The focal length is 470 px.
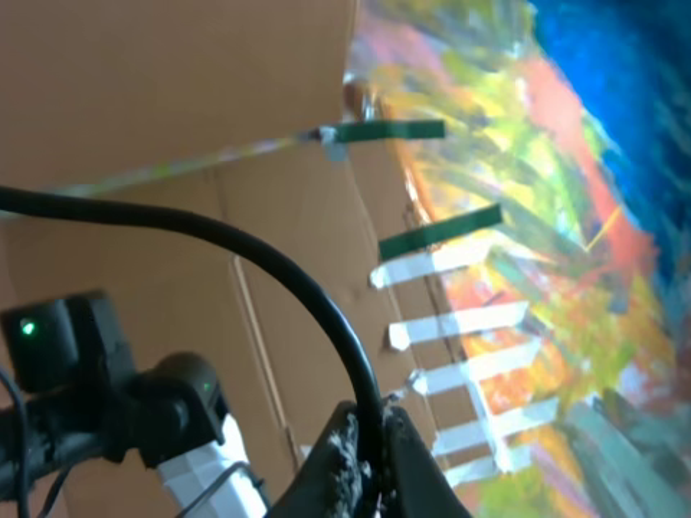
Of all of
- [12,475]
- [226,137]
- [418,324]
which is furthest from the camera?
[418,324]

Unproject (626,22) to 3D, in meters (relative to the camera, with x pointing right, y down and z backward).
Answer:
(0.688, -0.580, -1.087)

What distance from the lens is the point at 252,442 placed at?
0.97 meters

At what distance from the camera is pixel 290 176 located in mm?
1050

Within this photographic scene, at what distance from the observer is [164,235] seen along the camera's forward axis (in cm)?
102.3

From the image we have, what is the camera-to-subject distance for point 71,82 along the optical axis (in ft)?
2.19

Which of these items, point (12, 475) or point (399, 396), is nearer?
point (12, 475)

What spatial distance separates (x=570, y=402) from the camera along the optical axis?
1003 millimetres

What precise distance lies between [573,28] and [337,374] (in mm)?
997

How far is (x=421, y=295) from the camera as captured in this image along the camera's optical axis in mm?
1022

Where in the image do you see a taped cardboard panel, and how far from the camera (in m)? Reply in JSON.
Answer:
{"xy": [133, 87], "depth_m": 0.715}

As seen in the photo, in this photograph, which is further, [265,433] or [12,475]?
[265,433]

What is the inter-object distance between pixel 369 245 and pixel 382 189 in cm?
13.2

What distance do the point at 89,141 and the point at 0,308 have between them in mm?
380

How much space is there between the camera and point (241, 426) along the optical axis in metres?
0.98

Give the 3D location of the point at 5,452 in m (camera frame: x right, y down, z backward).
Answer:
(-0.224, 0.128, -0.323)

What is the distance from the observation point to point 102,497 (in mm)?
945

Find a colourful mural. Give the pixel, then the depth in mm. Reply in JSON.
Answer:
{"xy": [665, 171], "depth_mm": 1048}

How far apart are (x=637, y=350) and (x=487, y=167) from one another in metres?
0.54
